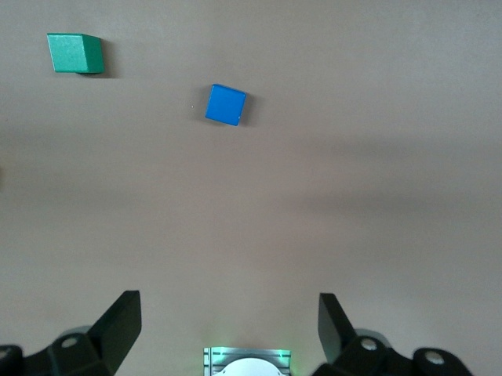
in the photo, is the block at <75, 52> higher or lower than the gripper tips Higher.
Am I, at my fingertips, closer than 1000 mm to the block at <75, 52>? Yes.
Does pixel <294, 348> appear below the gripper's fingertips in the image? Yes.
